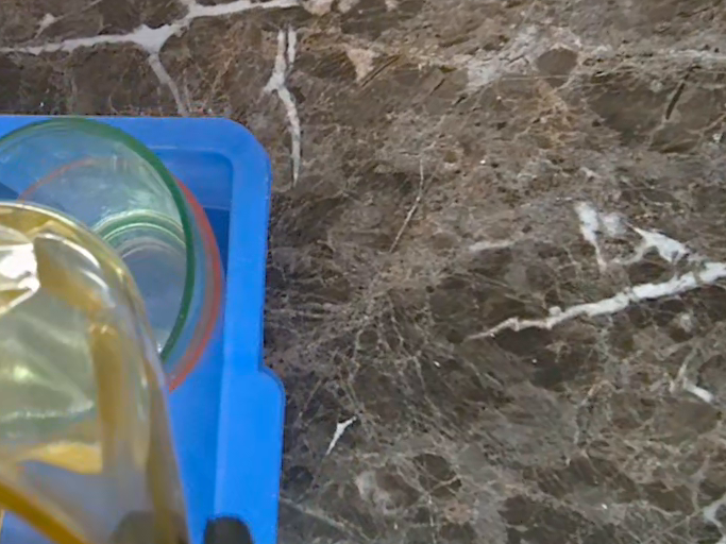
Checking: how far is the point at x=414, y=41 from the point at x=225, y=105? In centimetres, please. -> 9.3 cm.
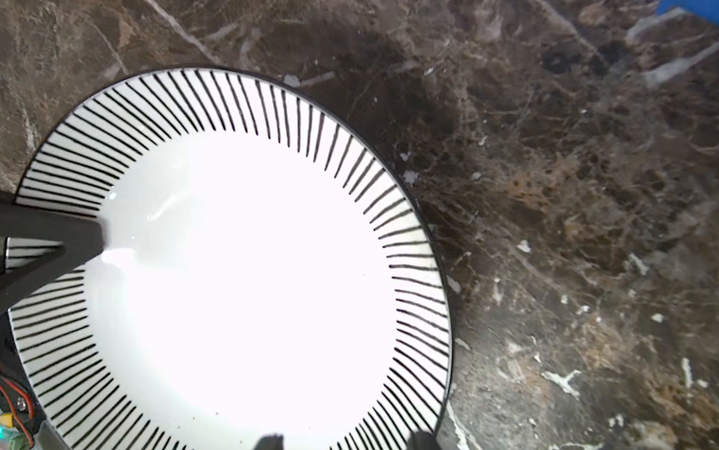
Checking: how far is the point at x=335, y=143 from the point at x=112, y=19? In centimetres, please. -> 18.6 cm.
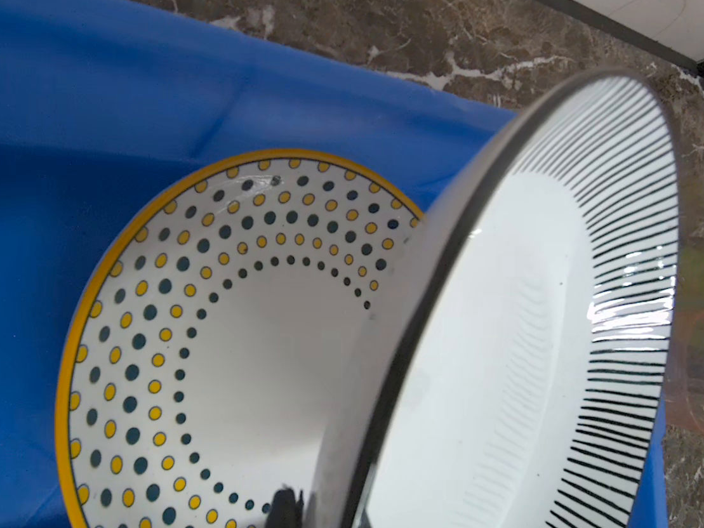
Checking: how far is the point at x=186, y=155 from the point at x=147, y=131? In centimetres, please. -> 3.1 cm.
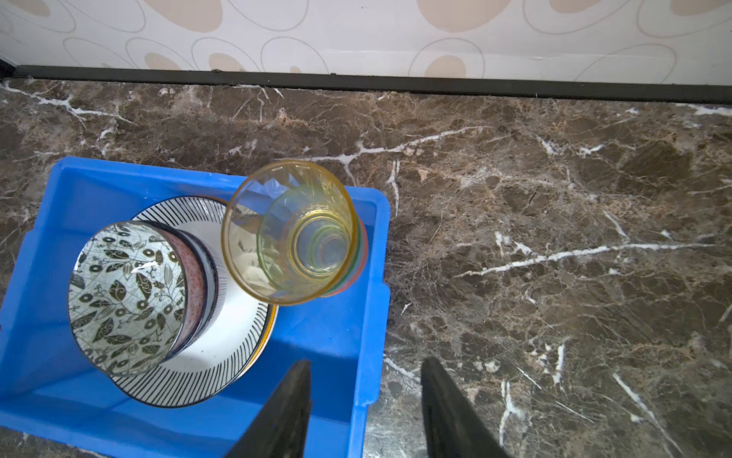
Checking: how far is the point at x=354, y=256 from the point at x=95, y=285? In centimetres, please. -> 24.7 cm.
